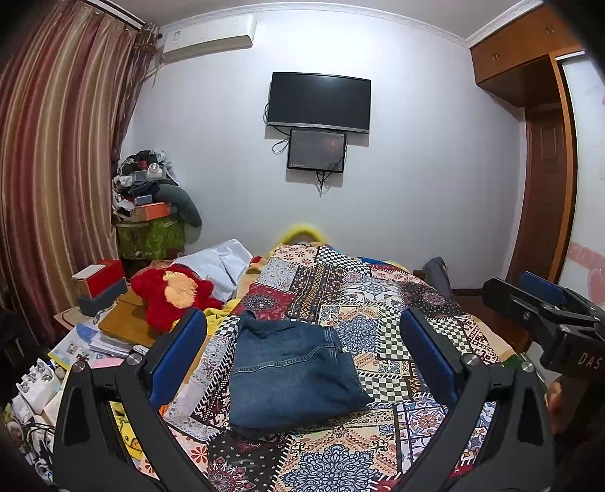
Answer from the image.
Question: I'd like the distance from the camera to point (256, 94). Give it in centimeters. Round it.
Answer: Roughly 152 centimetres from the viewpoint.

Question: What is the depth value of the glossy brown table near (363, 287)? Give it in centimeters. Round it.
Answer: I can't see the glossy brown table here.

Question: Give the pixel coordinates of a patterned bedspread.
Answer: (382, 299)

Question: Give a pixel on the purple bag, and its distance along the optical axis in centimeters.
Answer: I can't see the purple bag here.

